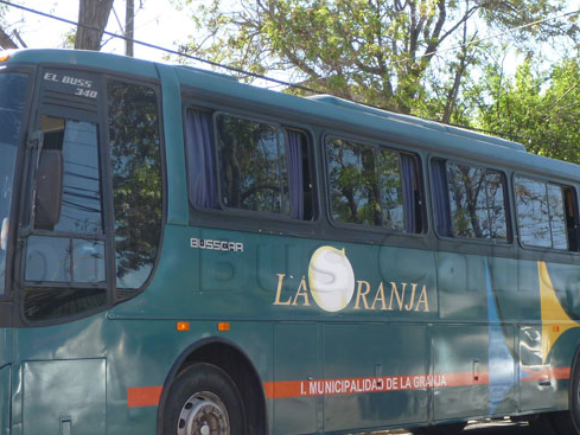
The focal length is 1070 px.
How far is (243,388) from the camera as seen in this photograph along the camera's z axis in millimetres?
9510

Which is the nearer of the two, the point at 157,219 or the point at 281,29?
the point at 157,219

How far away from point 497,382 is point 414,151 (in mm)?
3118

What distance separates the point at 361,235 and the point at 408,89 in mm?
11012

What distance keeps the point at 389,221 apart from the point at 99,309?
4321mm

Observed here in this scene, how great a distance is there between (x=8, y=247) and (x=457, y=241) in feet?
21.2

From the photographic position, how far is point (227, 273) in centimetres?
925

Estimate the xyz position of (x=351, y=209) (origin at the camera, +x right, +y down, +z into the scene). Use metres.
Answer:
(0.62, -0.08, 10.91)

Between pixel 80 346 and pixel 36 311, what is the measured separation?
48 cm

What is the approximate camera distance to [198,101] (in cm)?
927

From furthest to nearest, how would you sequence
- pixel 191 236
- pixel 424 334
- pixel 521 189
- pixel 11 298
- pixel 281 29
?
pixel 281 29
pixel 521 189
pixel 424 334
pixel 191 236
pixel 11 298

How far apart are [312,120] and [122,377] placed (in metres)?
3.64

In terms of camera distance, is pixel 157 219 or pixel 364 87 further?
pixel 364 87

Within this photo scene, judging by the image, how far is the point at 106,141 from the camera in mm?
8270

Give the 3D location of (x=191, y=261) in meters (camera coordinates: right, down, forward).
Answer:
(-0.82, 0.36, 8.89)

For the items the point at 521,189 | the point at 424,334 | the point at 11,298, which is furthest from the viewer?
the point at 521,189

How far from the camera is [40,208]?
738 cm

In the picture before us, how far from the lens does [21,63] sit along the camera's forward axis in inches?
307

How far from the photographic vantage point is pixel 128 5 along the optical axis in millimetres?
17509

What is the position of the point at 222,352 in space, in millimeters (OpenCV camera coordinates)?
(-587, 1176, 9299)

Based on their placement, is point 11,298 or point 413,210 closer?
point 11,298

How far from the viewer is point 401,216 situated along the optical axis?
11671 mm

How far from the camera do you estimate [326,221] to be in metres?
10.5
